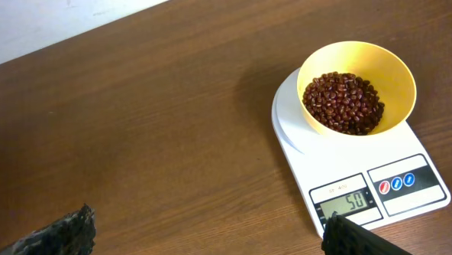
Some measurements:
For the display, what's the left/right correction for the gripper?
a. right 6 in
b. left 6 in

a. right 6 in

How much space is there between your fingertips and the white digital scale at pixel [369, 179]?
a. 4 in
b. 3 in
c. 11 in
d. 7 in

c. 11 in

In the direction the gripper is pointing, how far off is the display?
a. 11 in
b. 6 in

b. 6 in

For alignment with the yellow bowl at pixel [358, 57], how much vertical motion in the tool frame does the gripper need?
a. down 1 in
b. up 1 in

b. up 1 in

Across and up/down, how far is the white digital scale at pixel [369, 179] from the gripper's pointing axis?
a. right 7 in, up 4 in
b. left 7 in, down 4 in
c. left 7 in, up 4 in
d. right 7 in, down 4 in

d. right 7 in, down 4 in

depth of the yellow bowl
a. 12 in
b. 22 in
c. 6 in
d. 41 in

a. 12 in

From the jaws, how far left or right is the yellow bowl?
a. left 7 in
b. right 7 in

b. right 7 in

